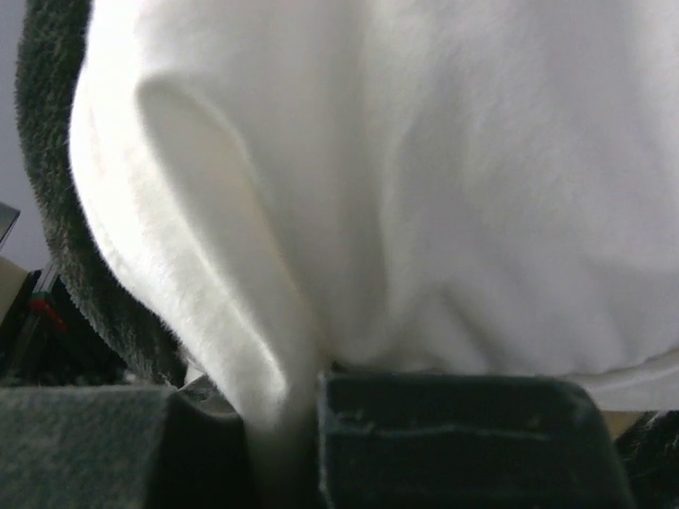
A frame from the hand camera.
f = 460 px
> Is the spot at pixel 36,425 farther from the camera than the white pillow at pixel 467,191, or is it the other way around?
It would be the white pillow at pixel 467,191.
